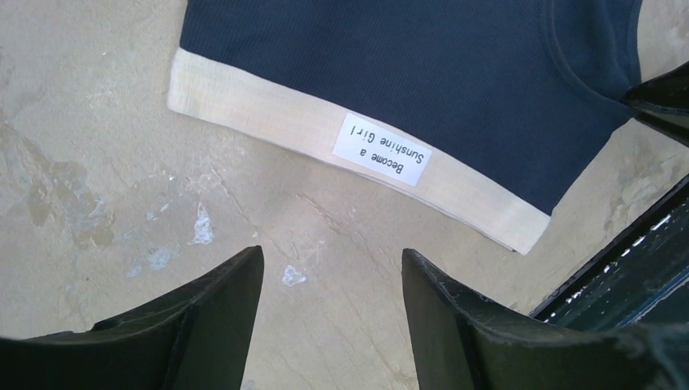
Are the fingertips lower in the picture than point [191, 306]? no
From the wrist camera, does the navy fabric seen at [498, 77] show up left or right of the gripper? right
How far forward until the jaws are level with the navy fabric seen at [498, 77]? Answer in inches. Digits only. 5.2
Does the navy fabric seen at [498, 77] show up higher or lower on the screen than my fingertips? higher
